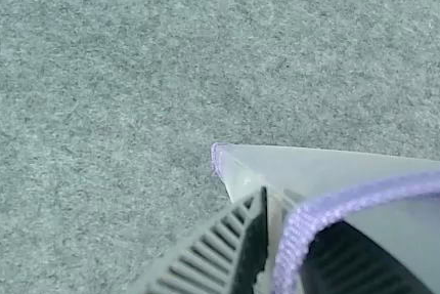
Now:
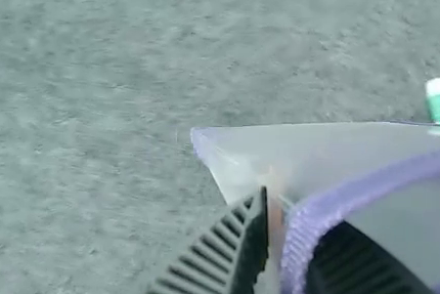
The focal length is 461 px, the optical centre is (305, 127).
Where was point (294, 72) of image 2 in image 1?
[376, 121]
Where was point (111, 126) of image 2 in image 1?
[196, 140]
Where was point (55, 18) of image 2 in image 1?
[165, 31]
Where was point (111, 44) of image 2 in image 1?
[210, 64]
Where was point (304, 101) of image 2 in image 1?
[382, 152]
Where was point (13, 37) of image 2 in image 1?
[125, 41]
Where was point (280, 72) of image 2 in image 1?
[363, 118]
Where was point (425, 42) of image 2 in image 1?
out of view
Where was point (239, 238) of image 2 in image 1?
on the gripper
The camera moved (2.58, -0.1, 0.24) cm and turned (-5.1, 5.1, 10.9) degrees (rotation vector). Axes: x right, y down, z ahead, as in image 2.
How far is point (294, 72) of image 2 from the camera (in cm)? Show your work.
Same point in image 1: (376, 121)
Lens distortion: small
Without the rotation = (376, 121) rotated by (5.1, -5.1, -10.9) degrees = (329, 71)
Parallax in x = 329 - 294 = 35 px
Pixels from centre = 329 - 305 = 24 px
Depth = (focal length * move right - pixels from centre * move ahead) / parallax = (461 * 2.58 - 24 * 0.24) / 35 = (1189.38 - 5.76) / 35 = 1183.62 / 35 = 33.8 cm
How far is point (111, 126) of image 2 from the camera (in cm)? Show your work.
Same point in image 1: (196, 140)
Lens distortion: small
Without the rotation = (196, 140) rotated by (5.1, -5.1, -10.9) degrees = (153, 124)
Parallax in x = 153 - 111 = 42 px
Pixels from centre = 153 - 305 = -152 px
Depth = (focal length * move right - pixels from centre * move ahead) / parallax = (461 * 2.58 - (-152) * 0.24) / 42 = (1189.38 - (-36.48)) / 42 = 1225.86 / 42 = 29.2 cm
